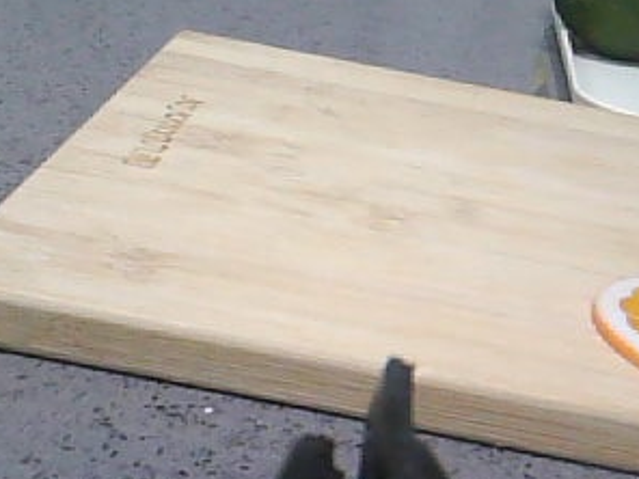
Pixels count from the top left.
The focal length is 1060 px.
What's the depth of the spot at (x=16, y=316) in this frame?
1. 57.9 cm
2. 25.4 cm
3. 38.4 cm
2
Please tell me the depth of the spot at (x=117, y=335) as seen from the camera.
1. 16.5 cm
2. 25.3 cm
2
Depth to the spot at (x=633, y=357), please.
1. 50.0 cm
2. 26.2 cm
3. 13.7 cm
2
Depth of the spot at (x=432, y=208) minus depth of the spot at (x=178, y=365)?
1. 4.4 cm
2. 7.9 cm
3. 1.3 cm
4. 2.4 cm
2
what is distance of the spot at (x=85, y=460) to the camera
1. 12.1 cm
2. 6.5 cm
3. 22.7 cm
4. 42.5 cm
3
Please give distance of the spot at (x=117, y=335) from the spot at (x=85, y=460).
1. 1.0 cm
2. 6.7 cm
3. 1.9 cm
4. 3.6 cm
4
